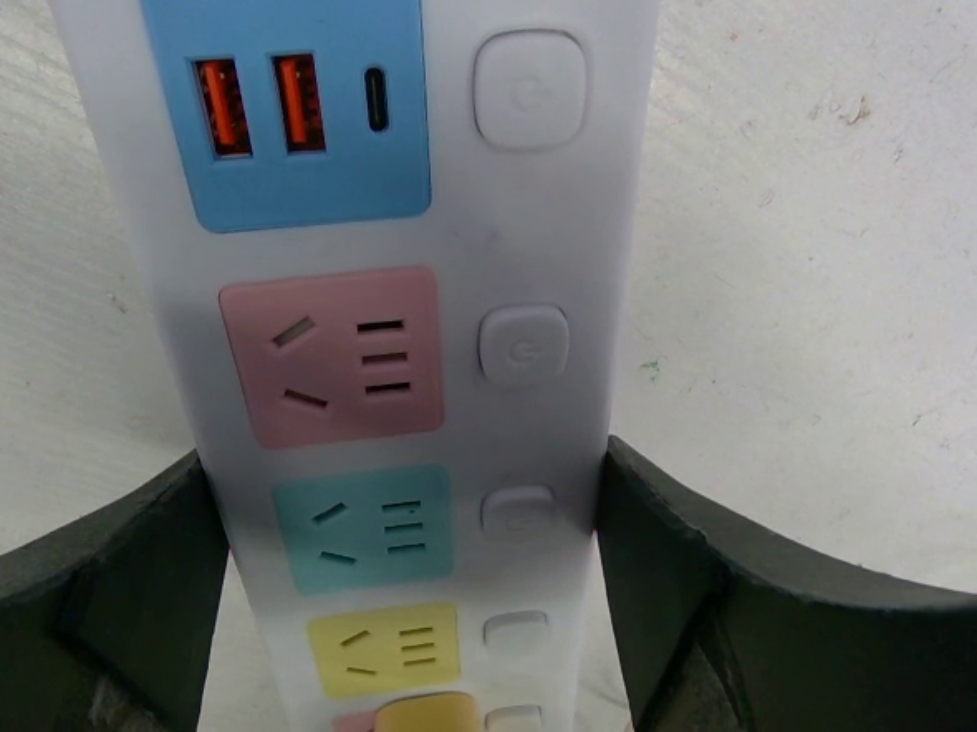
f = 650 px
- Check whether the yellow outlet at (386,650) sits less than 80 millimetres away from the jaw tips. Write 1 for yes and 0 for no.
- 1
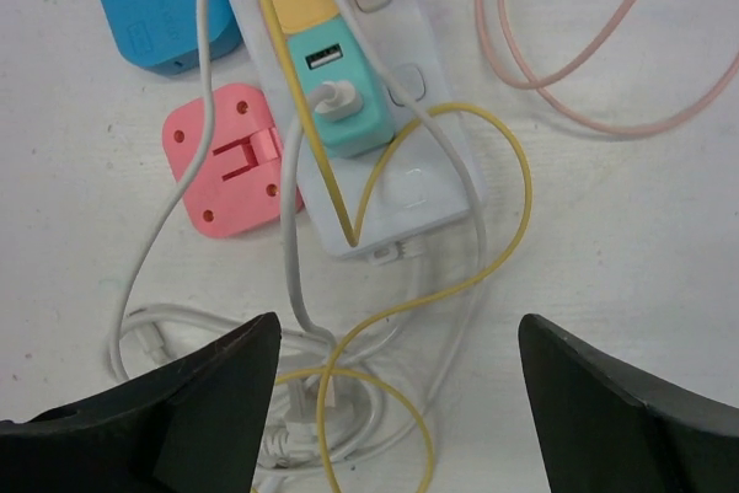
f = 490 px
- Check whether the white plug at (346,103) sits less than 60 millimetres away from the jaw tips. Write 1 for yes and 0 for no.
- 0
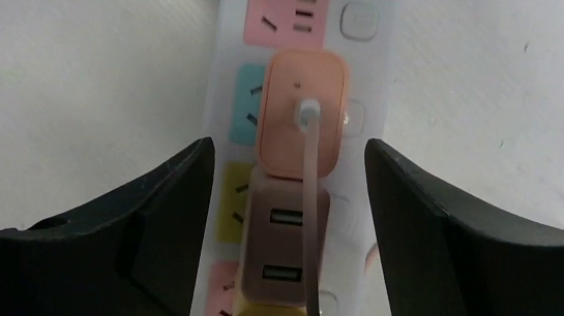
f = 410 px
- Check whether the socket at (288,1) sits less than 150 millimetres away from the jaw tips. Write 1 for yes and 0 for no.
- 1
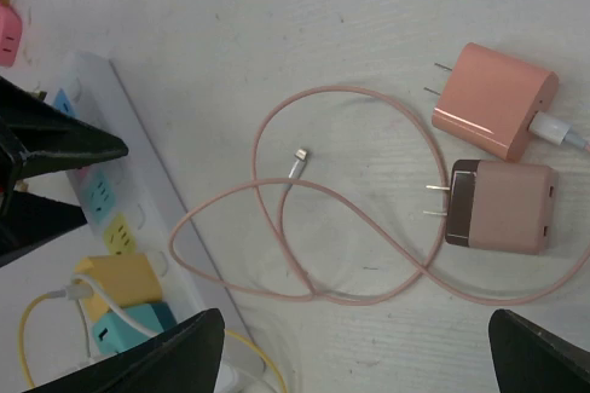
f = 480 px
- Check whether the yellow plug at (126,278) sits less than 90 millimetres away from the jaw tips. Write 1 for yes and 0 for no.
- 0
